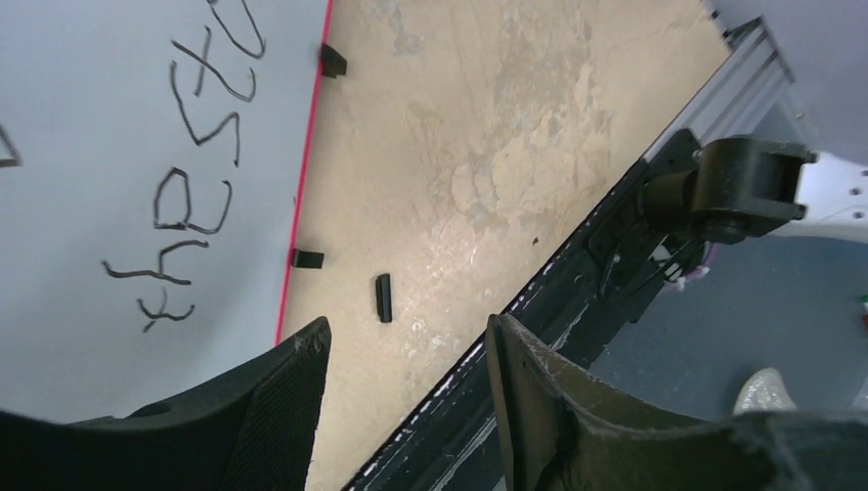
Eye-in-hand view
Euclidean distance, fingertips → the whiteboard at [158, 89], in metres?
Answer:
0.179 metres.
